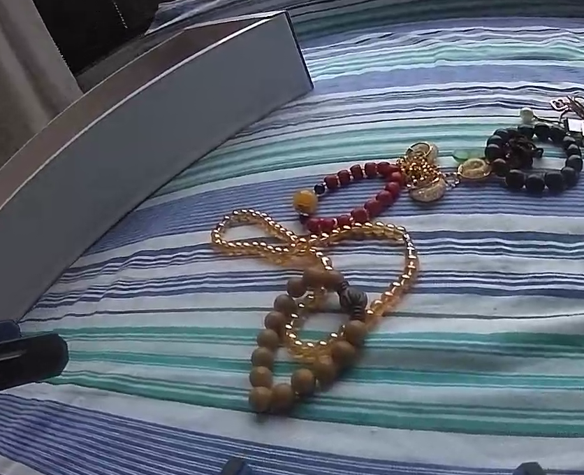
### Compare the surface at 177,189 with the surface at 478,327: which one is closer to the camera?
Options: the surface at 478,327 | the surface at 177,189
the surface at 478,327

